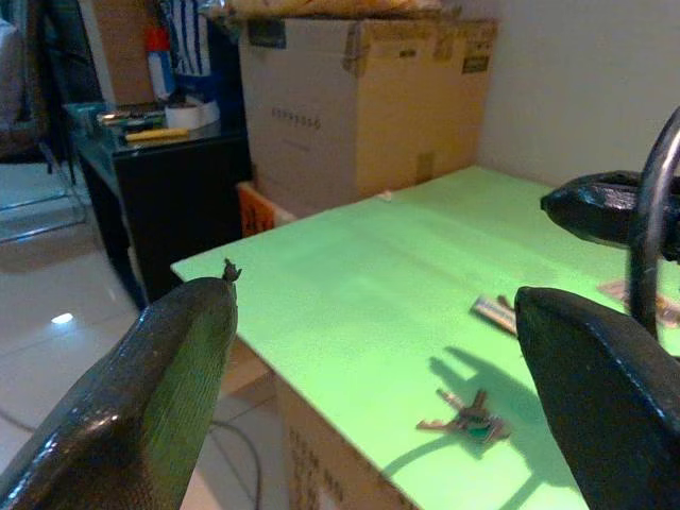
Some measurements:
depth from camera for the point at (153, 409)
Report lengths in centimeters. 6.0cm.
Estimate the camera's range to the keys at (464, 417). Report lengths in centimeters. 29.7cm.
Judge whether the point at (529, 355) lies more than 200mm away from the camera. No.
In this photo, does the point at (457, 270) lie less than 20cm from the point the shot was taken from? No.
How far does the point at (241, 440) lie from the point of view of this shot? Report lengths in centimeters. 86.9cm.
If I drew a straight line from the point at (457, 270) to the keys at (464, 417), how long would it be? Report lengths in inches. 8.2in.
